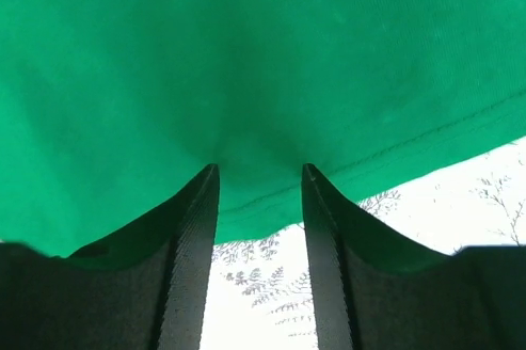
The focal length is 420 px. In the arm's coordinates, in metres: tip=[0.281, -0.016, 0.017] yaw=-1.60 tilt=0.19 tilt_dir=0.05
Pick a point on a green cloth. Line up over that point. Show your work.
Green cloth: pixel (140, 21)
Spot straight below the gripper: (259, 160)
Error right in the picture ≈ -0.035 m
Error up in the picture ≈ 0.055 m
Picture right, in the arm's axes = (cos(yaw), sin(yaw)) = (cos(-1.60), sin(-1.60)) = (-0.029, -1.000)
Picture up, in the arm's axes = (-sin(yaw), cos(yaw)) = (1.000, -0.029)
Move = error right × picture right + error up × picture up = -0.035 × (-0.029, -1.000) + 0.055 × (1.000, -0.029) = (0.056, 0.033) m
Goal = tip + move = (0.281, -0.016) + (0.056, 0.033) = (0.337, 0.017) m
Length of the move = √(0.056² + 0.033²) = 0.065 m
Lined up before the move (within 0.02 m)? 0.065 ≥ 0.02, so no
